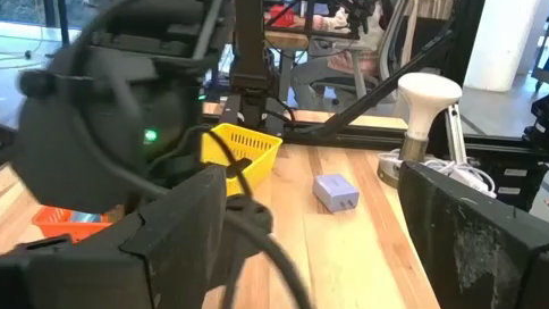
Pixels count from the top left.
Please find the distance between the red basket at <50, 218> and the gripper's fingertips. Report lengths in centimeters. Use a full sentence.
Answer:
The red basket at <50, 218> is located 38.5 cm from the end effector's fingertips.
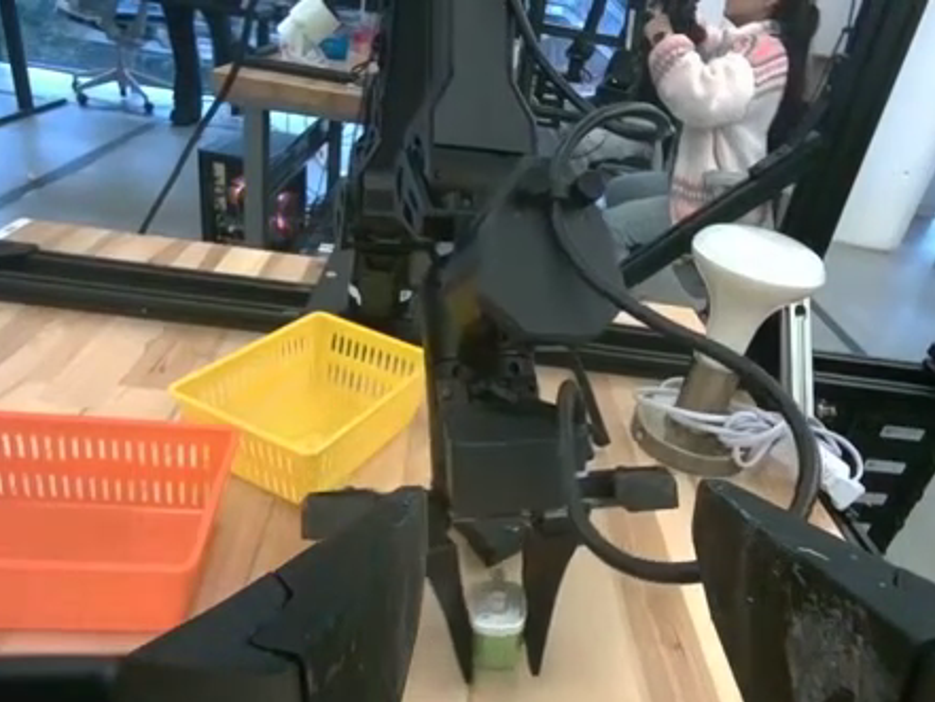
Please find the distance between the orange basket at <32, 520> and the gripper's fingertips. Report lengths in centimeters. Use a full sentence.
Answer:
The orange basket at <32, 520> is located 39.3 cm from the end effector's fingertips.
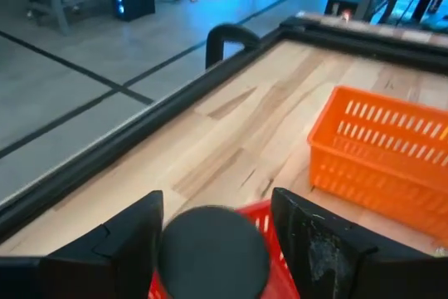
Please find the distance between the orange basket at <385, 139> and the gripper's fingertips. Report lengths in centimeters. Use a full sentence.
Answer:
The orange basket at <385, 139> is located 25.7 cm from the end effector's fingertips.
